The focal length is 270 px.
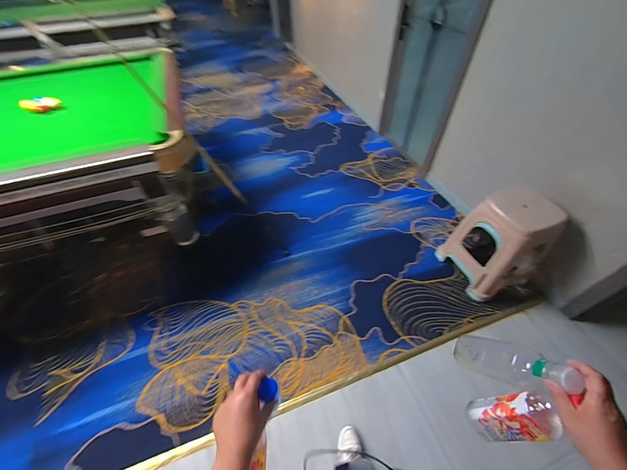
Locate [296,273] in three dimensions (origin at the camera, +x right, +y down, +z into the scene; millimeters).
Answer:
(-107, 249, 1718)

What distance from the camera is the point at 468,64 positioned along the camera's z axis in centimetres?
168.9

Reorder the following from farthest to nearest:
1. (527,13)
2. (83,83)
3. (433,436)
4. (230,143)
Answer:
(230,143) > (83,83) > (527,13) > (433,436)

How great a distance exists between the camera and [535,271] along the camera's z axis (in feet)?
4.937

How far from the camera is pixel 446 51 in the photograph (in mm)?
1786

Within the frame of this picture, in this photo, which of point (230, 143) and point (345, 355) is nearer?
point (345, 355)

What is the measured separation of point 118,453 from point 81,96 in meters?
2.003

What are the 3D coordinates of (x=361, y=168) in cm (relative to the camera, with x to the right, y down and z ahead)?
(42.2, -58.6, 237.4)

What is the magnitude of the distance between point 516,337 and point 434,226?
2.563 ft

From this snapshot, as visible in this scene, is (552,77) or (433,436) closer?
(433,436)

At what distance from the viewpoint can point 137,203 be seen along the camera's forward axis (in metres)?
1.479

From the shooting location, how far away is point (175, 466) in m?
1.146

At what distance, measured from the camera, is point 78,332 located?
145.5 cm

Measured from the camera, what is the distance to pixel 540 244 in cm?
129.0

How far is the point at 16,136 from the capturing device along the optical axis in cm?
160.0

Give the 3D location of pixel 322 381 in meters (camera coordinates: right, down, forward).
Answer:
(0.043, 0.700, 1.280)

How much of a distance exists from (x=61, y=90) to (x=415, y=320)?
8.710 feet

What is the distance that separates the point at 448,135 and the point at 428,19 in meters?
0.756

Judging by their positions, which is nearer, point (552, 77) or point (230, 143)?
point (552, 77)

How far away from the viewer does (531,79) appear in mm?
1501

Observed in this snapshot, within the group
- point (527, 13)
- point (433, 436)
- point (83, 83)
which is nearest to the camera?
point (433, 436)

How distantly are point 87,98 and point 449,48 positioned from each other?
2.342m

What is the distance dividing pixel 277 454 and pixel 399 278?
108.5 centimetres
